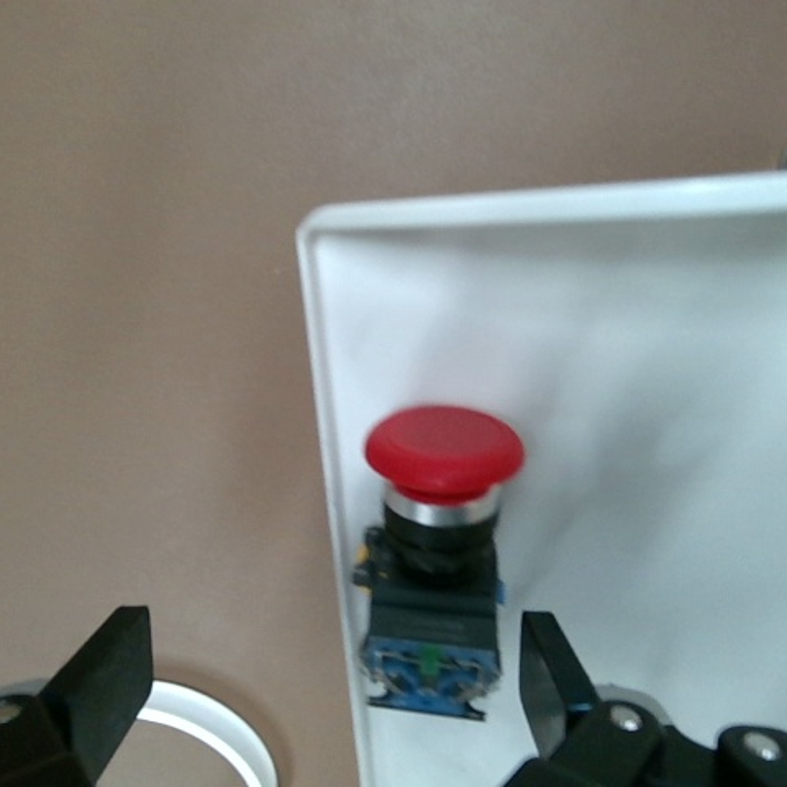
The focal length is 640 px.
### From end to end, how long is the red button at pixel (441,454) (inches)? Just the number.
1.5

